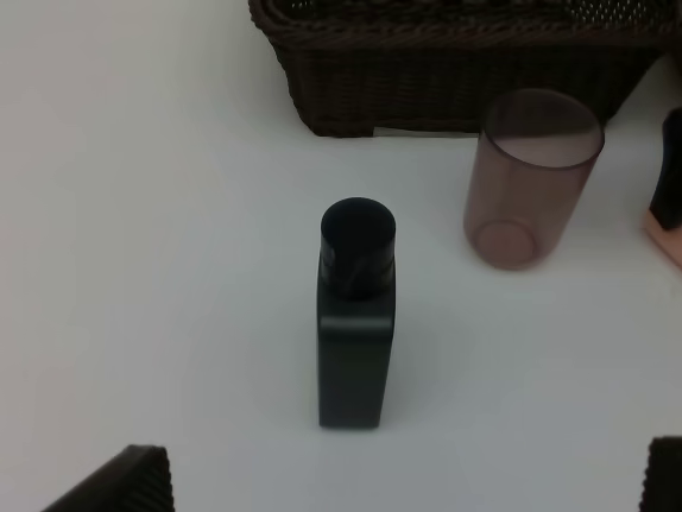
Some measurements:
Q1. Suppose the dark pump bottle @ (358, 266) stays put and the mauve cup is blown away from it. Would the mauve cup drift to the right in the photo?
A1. Yes

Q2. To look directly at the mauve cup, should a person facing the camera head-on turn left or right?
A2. Left

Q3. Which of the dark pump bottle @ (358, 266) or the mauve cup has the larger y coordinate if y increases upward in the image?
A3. The mauve cup

